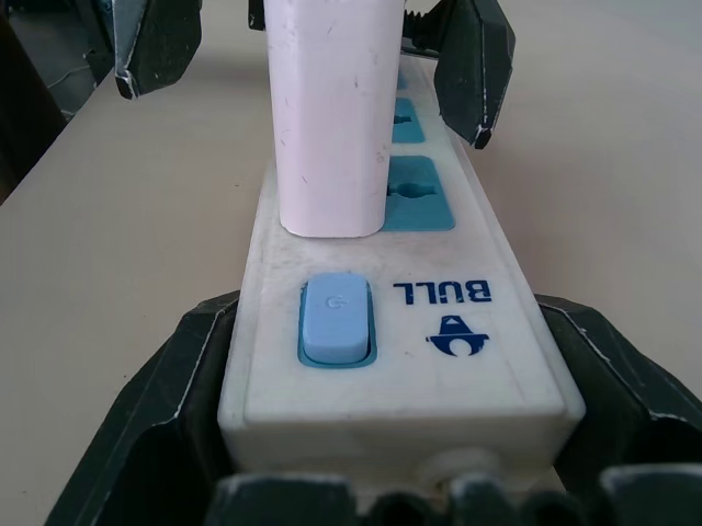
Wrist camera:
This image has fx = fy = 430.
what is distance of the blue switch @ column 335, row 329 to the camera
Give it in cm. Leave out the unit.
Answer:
6.9
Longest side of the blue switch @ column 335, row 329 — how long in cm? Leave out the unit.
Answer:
1.6
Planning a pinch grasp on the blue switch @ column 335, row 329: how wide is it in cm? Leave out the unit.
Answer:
1.1
